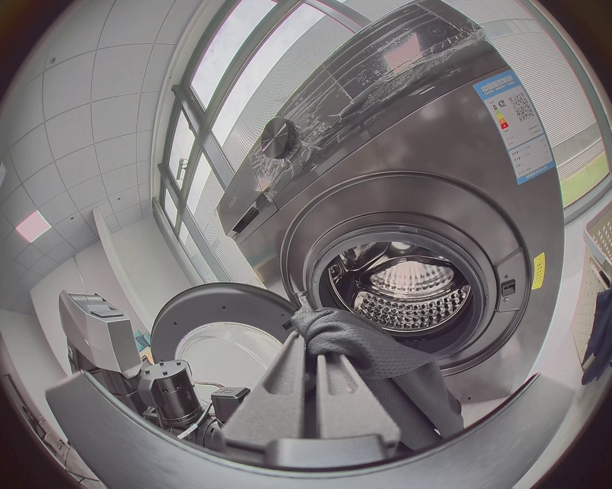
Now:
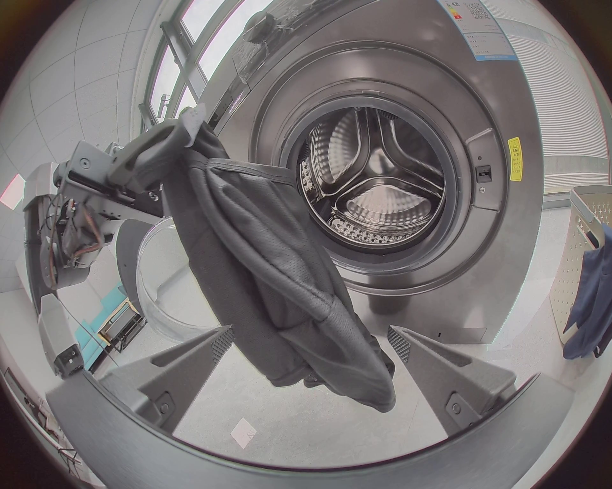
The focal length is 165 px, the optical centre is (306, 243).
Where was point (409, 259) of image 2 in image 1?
[440, 352]
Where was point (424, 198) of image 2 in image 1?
[447, 267]
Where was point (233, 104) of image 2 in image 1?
[260, 217]
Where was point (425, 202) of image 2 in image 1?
[448, 271]
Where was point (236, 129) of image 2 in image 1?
[265, 240]
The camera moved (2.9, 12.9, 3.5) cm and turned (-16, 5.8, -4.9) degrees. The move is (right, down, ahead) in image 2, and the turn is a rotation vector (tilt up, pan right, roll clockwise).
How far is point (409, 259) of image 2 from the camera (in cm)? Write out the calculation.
Match in image 1: (440, 352)
Lens distortion: too large to triangulate
Depth ≈ 27.5 cm
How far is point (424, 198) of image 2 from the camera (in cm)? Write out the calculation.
Match in image 1: (447, 267)
Lens distortion: too large to triangulate
Depth ≈ 44.5 cm
